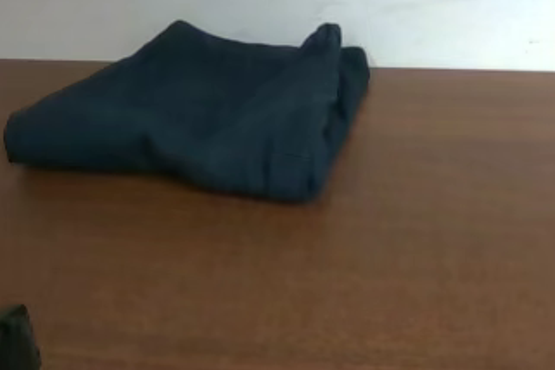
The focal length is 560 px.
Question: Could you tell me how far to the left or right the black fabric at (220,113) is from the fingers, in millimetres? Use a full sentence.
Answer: Seen from the wrist camera, the black fabric at (220,113) is offset from the fingertips by 78 millimetres to the left.

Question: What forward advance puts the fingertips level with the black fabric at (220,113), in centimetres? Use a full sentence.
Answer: The approach depth from the fingertips to the black fabric at (220,113) is about 36.3 centimetres.

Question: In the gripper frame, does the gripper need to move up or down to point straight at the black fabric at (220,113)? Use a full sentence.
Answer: For pointing at the black fabric at (220,113), the required vertical shift in the tool frame is down.

